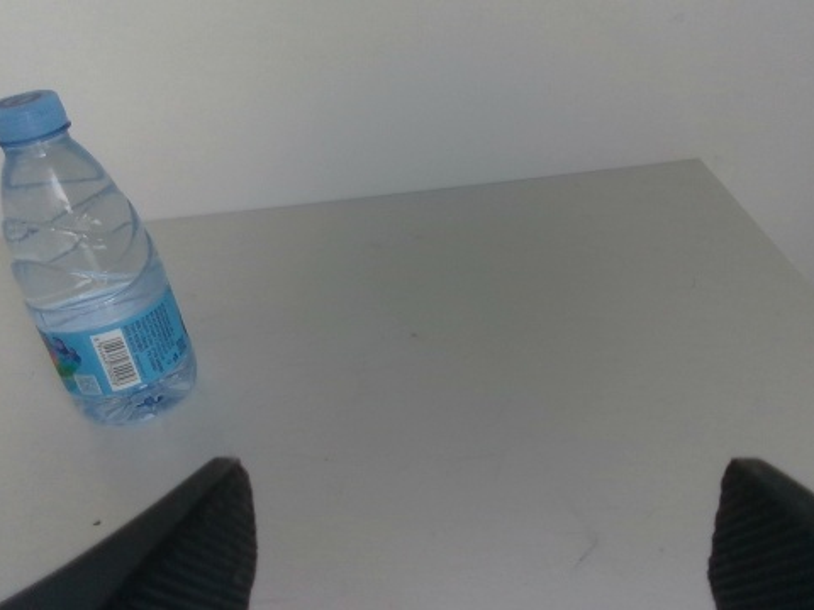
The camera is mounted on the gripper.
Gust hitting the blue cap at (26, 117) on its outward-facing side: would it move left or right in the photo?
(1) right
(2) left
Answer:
1
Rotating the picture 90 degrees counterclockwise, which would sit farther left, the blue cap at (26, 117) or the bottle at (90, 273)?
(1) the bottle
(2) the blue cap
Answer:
2
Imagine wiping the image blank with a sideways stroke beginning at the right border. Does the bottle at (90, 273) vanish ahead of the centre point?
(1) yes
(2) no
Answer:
2
